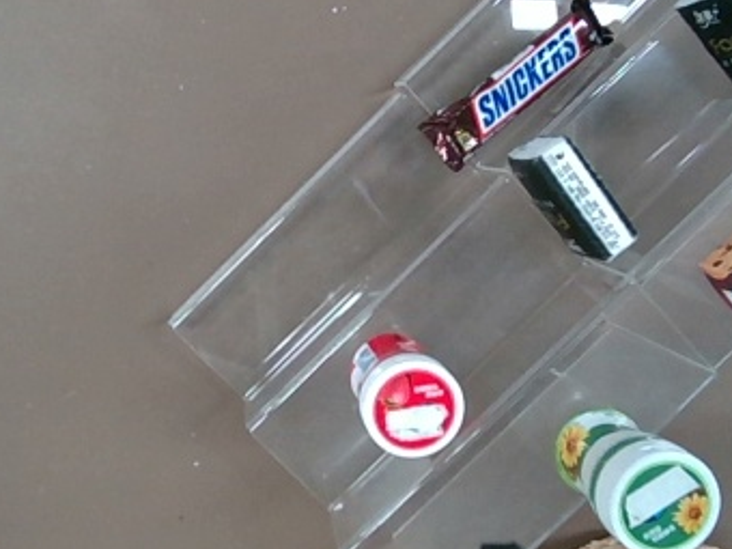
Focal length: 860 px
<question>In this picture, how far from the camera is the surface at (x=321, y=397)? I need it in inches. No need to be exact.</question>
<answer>around 23in</answer>
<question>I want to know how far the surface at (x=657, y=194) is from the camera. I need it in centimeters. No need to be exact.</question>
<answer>around 61cm</answer>
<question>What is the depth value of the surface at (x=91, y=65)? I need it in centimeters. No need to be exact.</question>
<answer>around 56cm</answer>
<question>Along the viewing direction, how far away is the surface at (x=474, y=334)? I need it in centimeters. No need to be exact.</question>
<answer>around 61cm</answer>
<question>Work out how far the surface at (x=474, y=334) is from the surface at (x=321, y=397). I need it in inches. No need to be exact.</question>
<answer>around 5in</answer>
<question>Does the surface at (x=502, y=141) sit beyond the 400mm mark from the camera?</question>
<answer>yes</answer>
